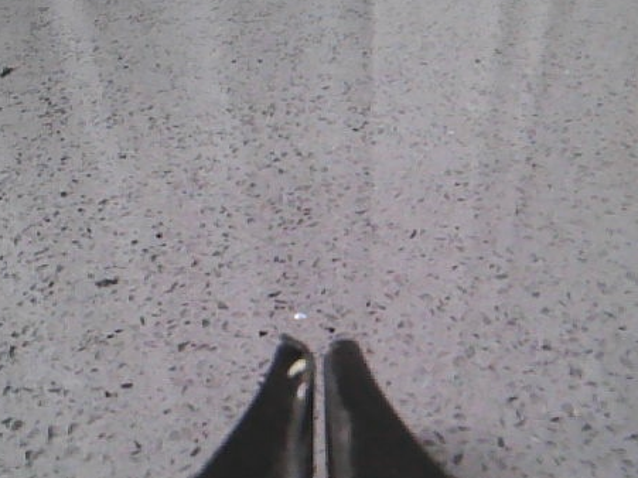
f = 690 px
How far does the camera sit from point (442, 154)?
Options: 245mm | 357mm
245mm
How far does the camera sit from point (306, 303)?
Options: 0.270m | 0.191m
0.191m
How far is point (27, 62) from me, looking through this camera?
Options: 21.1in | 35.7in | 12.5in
12.5in
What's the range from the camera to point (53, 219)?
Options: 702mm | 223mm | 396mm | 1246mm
223mm
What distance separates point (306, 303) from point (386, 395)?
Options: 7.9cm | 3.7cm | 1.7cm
3.7cm
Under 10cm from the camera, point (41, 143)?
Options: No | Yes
No
